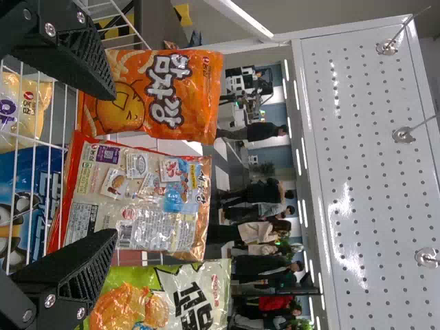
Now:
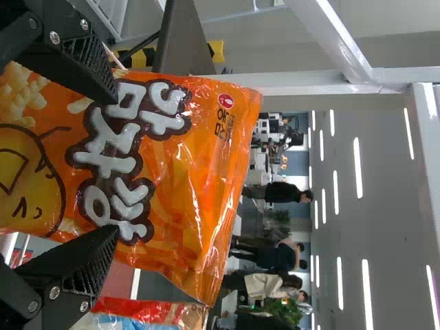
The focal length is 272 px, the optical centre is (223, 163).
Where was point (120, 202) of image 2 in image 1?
[168, 109]
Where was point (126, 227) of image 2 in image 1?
[171, 120]
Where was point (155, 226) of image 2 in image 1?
[184, 117]
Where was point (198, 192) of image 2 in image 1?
[200, 100]
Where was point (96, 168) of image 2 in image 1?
[156, 95]
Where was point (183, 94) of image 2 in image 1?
[186, 58]
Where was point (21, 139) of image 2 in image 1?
[123, 87]
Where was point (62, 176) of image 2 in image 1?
[143, 99]
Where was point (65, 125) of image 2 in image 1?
[139, 78]
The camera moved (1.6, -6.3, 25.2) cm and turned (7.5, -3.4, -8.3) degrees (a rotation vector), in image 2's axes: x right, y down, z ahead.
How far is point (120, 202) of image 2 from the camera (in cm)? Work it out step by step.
Same point in image 1: (168, 109)
Lens distortion: small
With the camera's turn undone = (168, 109) rotated by (-7.5, 3.4, 8.3) degrees = (191, 140)
Shift in x = 191 − 120 = 71 px
Pixels from centre = 191 − 223 = -32 px
Depth = (focal length × move right − pixels from centre × move ahead) / shift = (272 × 1.6 − (-32) × 25.2) / 71 = (435.2 − (-806.4)) / 71 = 1241.6 / 71 = 17.5 cm
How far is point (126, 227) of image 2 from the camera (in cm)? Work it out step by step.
Same point in image 1: (171, 120)
Lens distortion: small
With the camera's turn undone = (171, 120) rotated by (-7.5, 3.4, 8.3) degrees = (192, 150)
Shift in y = 150 − 227 = -77 px
Pixels from centre = 150 − 163 = -13 px
Depth = (focal length × move down − pixels from centre × move ahead) / shift = (272 × (-6.3) − (-13) × 25.2) / (-77) = (-1713.6 − (-327.6)) / (-77) = -1386 / (-77) = 18.0 cm
